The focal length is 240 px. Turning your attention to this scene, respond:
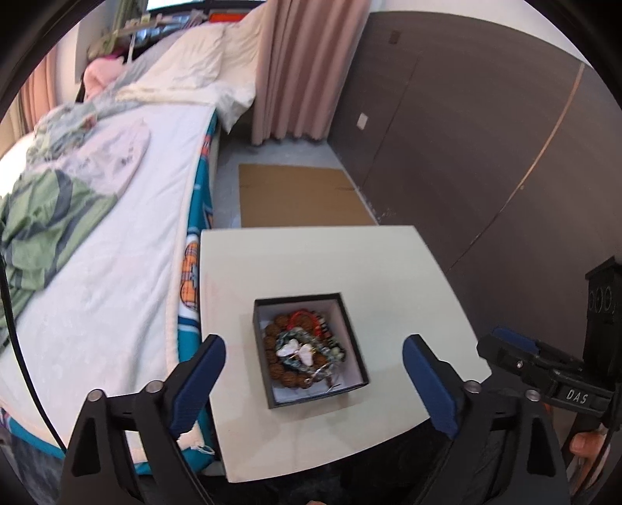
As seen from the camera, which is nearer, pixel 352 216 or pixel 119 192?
pixel 119 192

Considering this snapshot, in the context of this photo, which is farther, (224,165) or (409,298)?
(224,165)

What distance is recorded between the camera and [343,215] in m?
1.21

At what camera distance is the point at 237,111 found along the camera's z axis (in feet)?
3.20

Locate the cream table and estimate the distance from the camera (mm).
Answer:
[311,264], 381 mm

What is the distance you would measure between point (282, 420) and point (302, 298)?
0.15 metres

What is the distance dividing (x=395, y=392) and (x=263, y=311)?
20.6 centimetres

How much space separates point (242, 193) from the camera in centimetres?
114.2

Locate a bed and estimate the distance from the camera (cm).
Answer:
(116, 233), 31.1 cm

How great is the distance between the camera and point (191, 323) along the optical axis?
280 mm

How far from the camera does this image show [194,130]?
0.59 metres

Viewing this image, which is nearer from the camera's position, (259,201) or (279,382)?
(279,382)

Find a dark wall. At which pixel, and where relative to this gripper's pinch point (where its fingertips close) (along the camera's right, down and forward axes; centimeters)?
(485,135), offset (58.9, -49.2, 42.7)

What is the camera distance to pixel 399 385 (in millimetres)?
287

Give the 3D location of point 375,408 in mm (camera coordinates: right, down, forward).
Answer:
(80, 177, 261)

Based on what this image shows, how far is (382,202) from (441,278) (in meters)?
0.85

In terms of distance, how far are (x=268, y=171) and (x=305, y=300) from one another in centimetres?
122.5

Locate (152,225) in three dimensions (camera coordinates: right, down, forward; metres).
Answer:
(-0.278, -0.077, 0.342)

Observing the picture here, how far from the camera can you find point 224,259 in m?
0.34

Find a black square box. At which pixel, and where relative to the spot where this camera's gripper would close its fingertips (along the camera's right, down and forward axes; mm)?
(352, 342), offset (45, 47, 130)

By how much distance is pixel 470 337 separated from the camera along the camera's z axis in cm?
35.9
